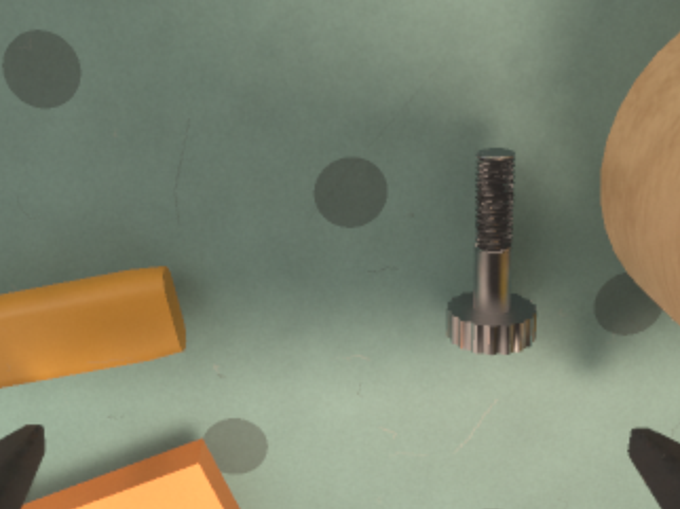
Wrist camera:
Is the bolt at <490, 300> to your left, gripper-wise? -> nope
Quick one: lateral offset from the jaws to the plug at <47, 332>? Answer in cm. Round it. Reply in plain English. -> The off-center distance of the plug at <47, 332> from the gripper centerline is 5 cm left.
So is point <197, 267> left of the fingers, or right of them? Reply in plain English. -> Point <197, 267> is positioned to the gripper's left.
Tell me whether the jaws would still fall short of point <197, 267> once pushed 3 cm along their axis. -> nope
